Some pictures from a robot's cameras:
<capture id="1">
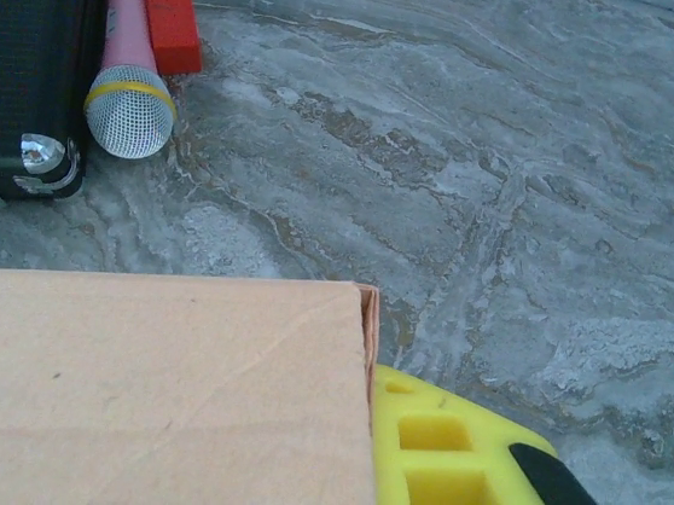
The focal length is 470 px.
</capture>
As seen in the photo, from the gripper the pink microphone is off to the left.
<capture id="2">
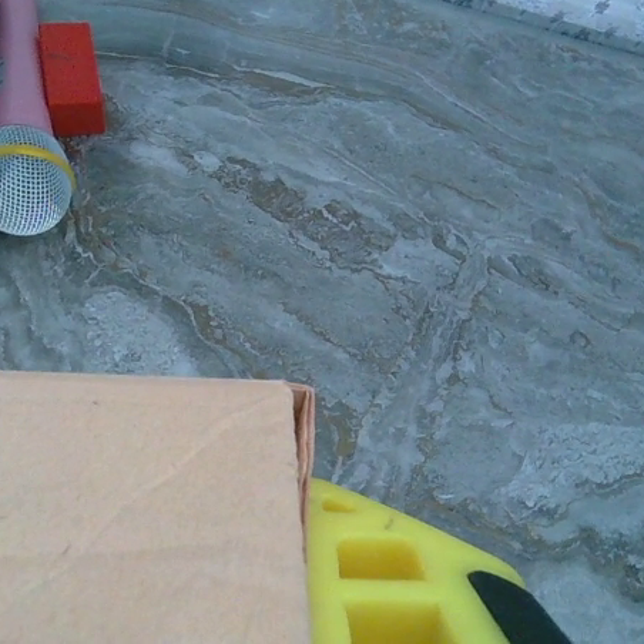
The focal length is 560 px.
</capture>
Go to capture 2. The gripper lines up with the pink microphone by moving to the left.
